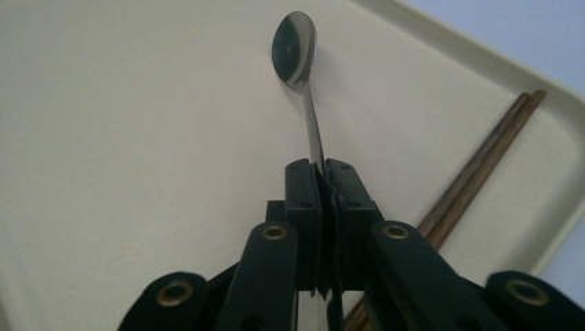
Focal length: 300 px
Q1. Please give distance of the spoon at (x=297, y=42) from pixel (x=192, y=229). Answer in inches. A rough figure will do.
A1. 4 in

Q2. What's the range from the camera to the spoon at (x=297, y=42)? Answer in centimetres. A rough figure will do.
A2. 16 cm

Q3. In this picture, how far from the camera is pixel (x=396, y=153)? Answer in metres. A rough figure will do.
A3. 0.15 m

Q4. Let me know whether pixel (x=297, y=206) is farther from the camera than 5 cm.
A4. Yes

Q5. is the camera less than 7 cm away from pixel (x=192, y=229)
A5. No

